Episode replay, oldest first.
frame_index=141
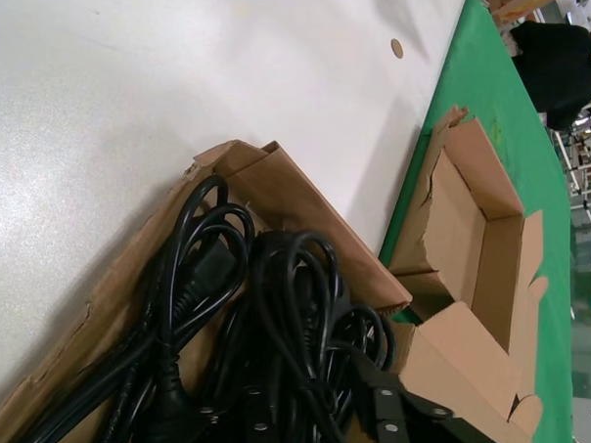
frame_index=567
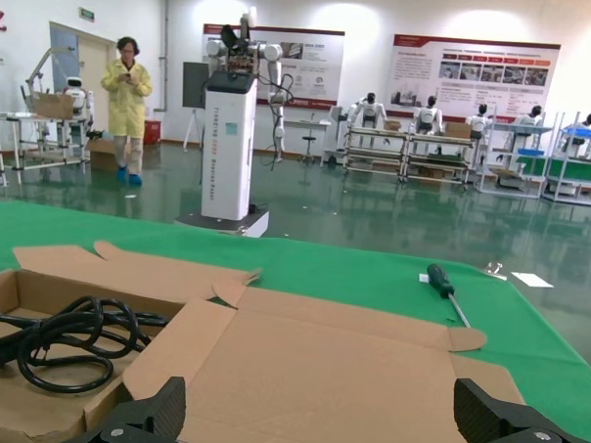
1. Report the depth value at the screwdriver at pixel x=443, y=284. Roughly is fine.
645mm
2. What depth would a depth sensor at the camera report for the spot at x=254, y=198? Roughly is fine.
4357mm
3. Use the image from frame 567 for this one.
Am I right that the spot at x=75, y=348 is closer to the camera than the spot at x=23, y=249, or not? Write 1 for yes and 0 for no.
1
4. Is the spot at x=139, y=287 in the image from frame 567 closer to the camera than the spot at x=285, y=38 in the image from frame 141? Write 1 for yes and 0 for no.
0
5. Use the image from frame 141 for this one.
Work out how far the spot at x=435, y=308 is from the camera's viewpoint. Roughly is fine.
369mm
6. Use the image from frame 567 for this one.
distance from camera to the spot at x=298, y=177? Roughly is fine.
5568mm
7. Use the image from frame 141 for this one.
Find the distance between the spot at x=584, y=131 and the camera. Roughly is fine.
4234mm
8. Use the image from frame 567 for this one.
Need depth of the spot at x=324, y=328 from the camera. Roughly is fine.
470mm
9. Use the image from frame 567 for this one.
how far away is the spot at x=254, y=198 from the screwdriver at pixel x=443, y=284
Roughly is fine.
3796mm
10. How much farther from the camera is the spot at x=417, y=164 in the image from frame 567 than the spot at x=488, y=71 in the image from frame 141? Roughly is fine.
5260mm
